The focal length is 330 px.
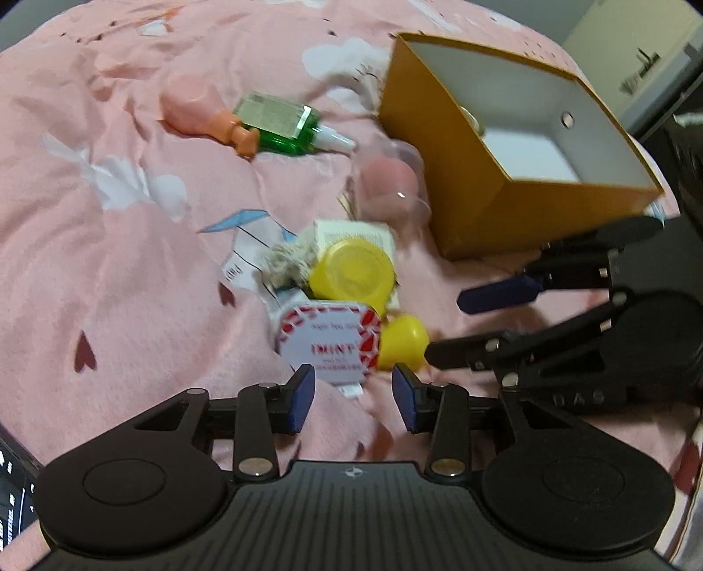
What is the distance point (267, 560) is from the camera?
3.7cm

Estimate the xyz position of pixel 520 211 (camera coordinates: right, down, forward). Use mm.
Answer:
(130, -63, 225)

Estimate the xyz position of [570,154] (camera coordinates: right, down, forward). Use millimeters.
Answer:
(336, -214, 391)

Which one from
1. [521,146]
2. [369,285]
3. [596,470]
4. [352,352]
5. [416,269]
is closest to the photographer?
[596,470]

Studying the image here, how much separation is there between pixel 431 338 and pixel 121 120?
1.133 feet

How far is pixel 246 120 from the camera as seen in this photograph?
0.26 metres

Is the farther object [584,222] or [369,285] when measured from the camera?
[584,222]

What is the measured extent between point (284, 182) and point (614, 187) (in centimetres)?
29.7

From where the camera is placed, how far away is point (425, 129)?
26.4cm

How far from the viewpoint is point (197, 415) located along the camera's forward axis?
0.244 ft

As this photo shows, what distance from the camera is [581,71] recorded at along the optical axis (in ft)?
2.72

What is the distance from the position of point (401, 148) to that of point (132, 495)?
0.920ft

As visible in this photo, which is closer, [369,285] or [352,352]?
[352,352]

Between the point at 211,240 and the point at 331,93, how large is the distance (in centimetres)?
22.2

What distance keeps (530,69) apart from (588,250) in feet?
1.07

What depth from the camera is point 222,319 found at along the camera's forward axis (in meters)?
0.15

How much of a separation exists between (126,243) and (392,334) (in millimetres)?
170

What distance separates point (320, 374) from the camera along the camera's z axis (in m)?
0.19

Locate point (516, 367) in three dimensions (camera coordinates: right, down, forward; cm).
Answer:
(6.8, 3.1, 12.1)

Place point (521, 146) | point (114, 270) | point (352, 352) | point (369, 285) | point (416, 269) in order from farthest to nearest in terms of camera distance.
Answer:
point (521, 146) → point (416, 269) → point (369, 285) → point (352, 352) → point (114, 270)

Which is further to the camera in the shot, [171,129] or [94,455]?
[171,129]

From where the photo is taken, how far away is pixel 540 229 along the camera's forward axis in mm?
267

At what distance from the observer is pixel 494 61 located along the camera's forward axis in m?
0.30
